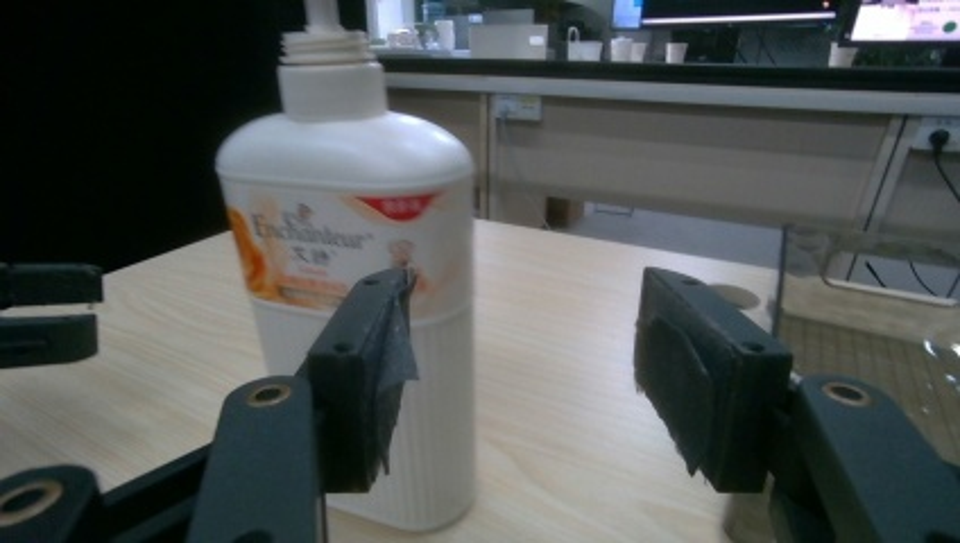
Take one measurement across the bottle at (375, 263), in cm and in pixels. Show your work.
Physical size ≈ 9.1 cm
Edge pixels: (250, 295), (471, 239)
Size in the image = √((471 − 250)² + (295 − 239)²) = 228 px
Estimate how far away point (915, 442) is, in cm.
5.9
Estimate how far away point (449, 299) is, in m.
0.188
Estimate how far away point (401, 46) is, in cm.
197.7
